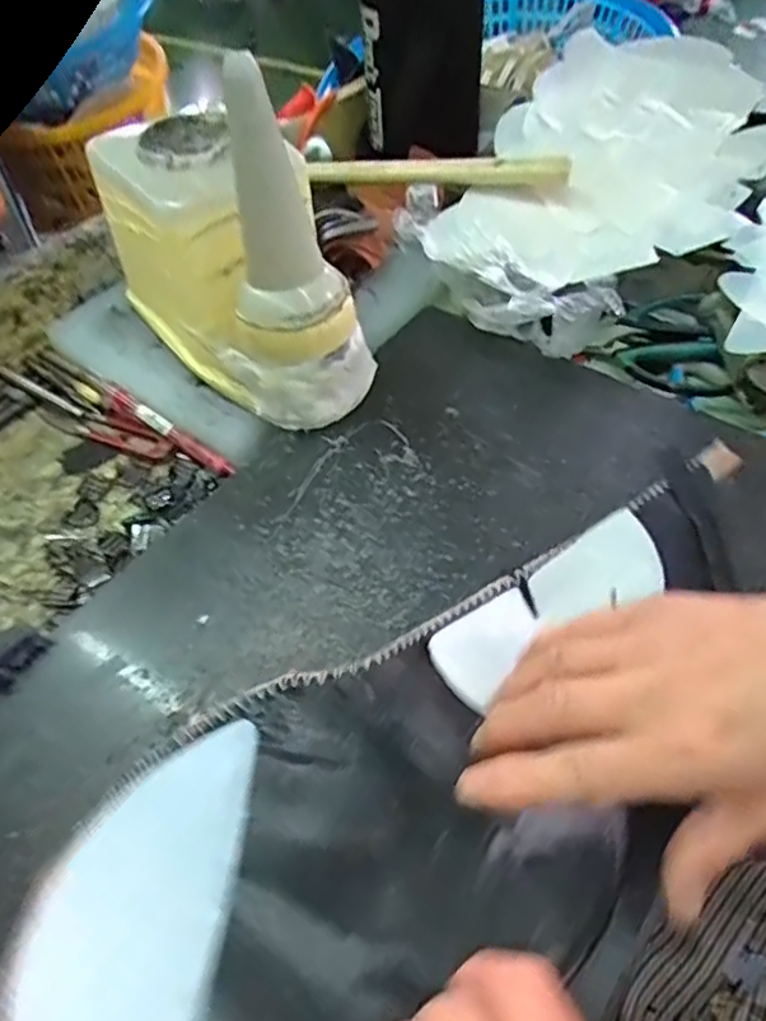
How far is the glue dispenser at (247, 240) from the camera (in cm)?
44.3
